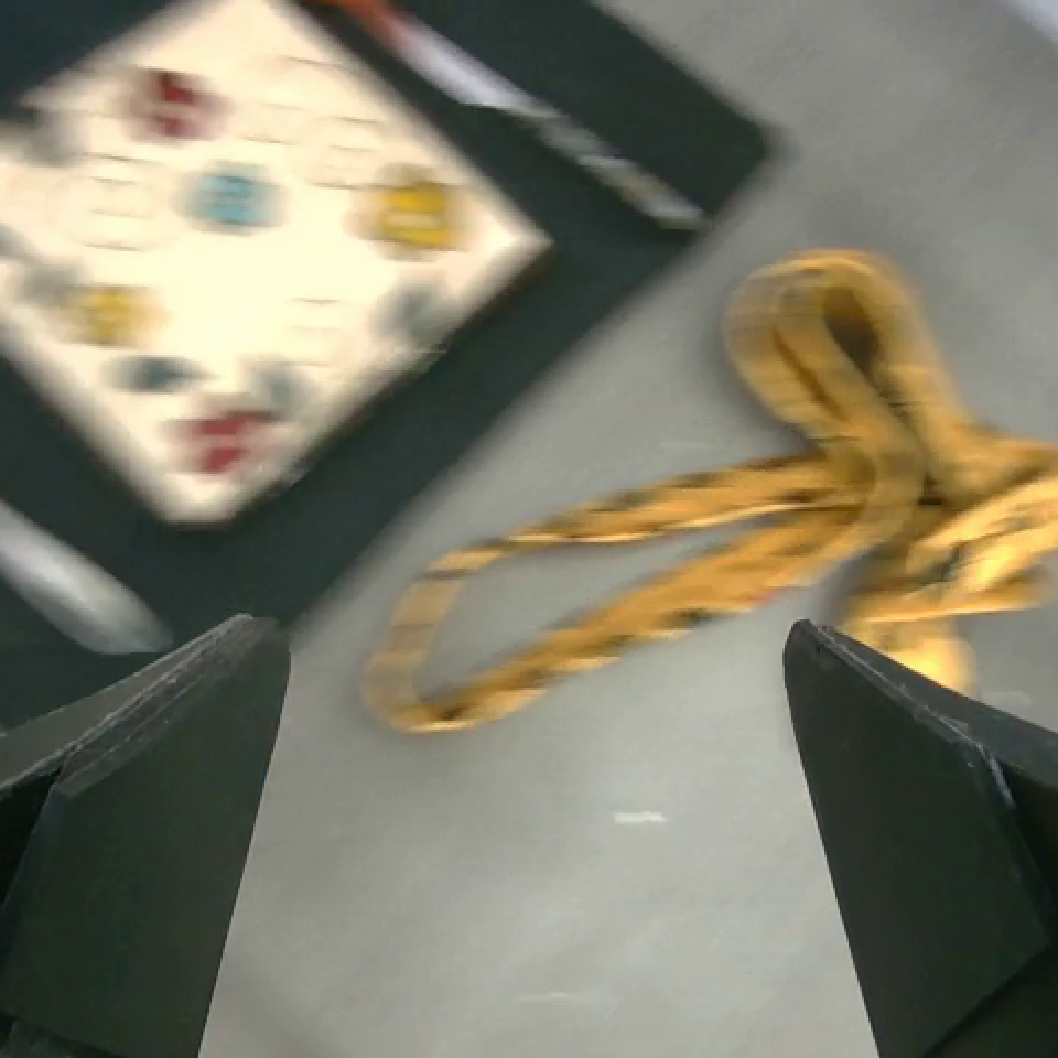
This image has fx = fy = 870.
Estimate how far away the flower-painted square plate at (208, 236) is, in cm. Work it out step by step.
Physical size: about 21.8 cm
Edges: (36, 386), (373, 75)
Apparent size = sqrt((373 - 36)^2 + (386 - 75)^2) = 459 px
Distance from the camera = focal length * physical size / apparent size = 870 * 21.8 / 459 = 41.3 cm
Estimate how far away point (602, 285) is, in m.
0.423
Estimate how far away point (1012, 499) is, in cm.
38.9
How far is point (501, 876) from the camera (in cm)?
35.7
